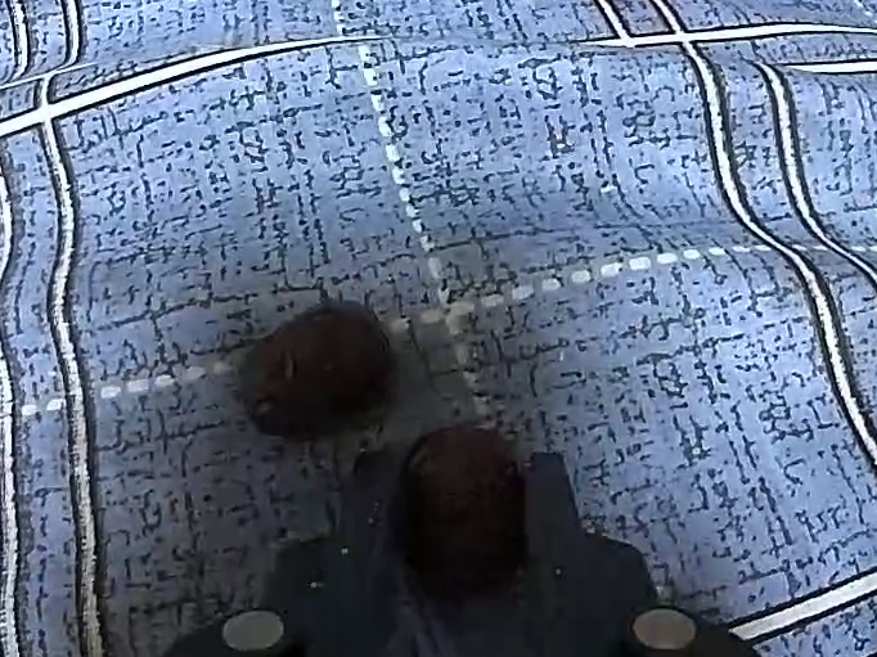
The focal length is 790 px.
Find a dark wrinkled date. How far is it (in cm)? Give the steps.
Position in the image: (458, 521)
Endpoints: (462, 424), (462, 602)
Size in the image = 602 − 424 = 178 px
True size ≈ 2.8 cm
Distance = focal length × true size ÷ size in the image = 790 × 2.8 ÷ 178 = 12.4 cm
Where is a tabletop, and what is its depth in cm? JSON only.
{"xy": [592, 202], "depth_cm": 16.2}
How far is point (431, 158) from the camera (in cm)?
16.4
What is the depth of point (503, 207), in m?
0.158
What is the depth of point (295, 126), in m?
0.165
